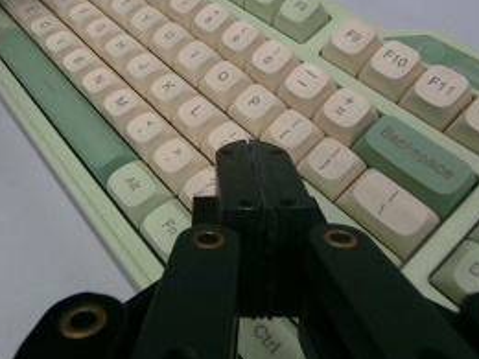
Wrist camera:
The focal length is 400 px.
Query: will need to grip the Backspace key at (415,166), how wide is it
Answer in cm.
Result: 1.8 cm
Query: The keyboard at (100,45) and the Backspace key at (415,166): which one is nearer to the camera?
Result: The Backspace key
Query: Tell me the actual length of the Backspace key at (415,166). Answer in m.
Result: 0.036 m
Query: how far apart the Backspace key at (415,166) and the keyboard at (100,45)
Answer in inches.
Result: 5.8 in
